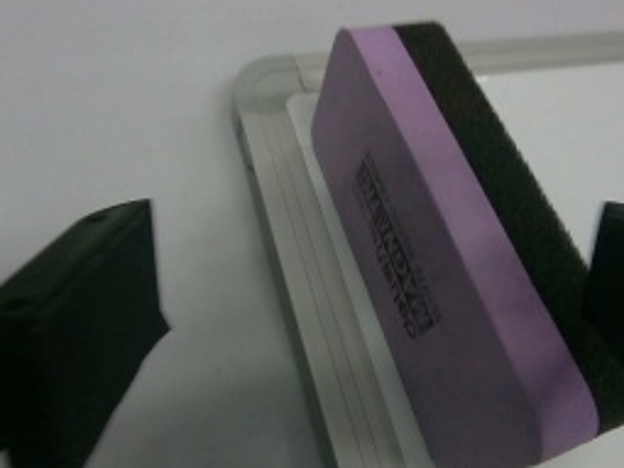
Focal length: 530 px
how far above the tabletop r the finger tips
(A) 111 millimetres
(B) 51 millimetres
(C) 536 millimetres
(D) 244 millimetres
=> (B)
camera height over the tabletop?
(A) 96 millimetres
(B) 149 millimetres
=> (B)
